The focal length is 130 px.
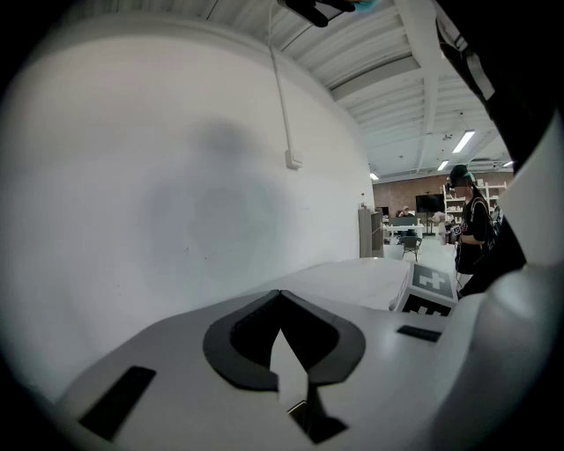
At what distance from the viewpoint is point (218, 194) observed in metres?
0.421

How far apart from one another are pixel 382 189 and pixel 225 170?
6.170 metres

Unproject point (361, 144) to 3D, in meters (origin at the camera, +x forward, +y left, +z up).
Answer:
(1.691, -1.249, 1.265)

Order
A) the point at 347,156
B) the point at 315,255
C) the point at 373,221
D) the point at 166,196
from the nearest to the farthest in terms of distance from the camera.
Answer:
the point at 166,196, the point at 315,255, the point at 347,156, the point at 373,221

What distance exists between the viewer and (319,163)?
823mm

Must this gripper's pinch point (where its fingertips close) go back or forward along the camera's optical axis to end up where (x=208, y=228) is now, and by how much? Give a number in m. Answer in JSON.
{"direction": "forward", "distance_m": 0.289}

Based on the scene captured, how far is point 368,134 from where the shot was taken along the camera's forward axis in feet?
6.823

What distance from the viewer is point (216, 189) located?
41.5 centimetres

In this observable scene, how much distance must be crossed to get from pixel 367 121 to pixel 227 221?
2742 mm

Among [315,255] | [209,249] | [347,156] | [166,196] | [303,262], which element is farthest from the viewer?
[347,156]

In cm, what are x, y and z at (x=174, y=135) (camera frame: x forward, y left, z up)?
(31.2, 34.5, 29.3)

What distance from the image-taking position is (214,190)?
1.350 ft

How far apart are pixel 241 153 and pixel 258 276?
1.622 feet

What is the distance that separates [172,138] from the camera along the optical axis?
30.9cm

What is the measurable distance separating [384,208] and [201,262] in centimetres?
623.6

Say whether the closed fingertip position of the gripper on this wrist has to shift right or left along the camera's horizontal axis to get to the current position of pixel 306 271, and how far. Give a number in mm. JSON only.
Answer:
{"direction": "right", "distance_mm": 123}

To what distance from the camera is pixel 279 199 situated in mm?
596

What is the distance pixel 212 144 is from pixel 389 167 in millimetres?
5676

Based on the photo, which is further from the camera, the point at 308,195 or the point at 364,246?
the point at 364,246

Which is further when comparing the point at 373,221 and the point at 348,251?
the point at 373,221

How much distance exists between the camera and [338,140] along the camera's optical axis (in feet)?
3.541

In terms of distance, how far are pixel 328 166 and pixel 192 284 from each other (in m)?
1.042

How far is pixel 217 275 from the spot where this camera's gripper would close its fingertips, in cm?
39.4

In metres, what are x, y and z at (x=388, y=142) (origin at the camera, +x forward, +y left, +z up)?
(2.247, -2.433, 1.896)

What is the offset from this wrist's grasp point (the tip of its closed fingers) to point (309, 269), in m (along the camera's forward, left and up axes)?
(0.592, -0.148, -0.189)

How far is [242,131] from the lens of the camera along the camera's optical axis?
471 mm

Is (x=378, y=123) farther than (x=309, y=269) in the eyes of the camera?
Yes
